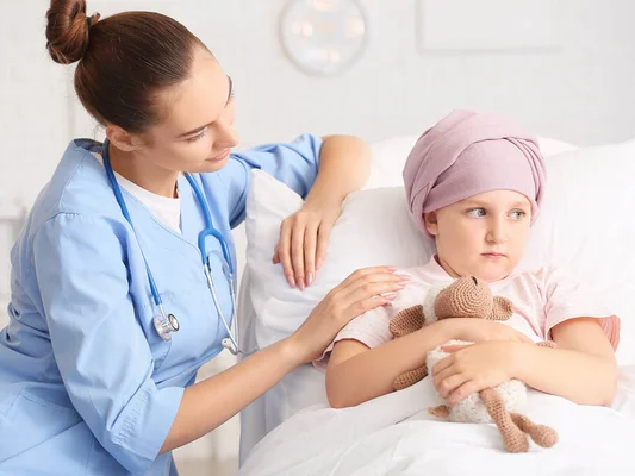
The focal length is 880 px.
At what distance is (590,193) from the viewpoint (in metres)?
1.68

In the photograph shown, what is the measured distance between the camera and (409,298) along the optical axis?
149 cm

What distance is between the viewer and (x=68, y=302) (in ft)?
4.20

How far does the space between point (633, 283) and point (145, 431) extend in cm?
90

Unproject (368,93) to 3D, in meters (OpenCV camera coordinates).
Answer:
(0.18, -0.50, 3.03)

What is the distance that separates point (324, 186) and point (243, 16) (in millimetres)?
1433

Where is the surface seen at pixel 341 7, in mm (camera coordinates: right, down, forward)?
(80, -779, 2987)

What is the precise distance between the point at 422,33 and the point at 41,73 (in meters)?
1.33

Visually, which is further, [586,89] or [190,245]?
[586,89]

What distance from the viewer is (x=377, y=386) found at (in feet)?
4.39

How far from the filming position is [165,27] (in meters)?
1.34

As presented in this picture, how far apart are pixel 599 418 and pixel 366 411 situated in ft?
1.06

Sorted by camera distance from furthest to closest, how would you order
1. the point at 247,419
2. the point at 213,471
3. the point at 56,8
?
the point at 213,471
the point at 247,419
the point at 56,8

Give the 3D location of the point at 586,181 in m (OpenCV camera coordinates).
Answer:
(0.51, -0.11, 1.69)

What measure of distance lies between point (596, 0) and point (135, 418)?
7.71ft

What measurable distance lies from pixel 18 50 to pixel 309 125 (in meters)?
1.04

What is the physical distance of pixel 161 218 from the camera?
1489mm

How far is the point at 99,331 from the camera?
4.23ft

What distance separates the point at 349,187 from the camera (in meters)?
1.76

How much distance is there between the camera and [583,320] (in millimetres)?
1408

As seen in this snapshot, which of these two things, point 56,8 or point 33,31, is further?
point 33,31

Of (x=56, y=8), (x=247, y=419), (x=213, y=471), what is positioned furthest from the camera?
(x=213, y=471)

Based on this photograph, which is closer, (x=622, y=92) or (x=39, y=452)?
(x=39, y=452)
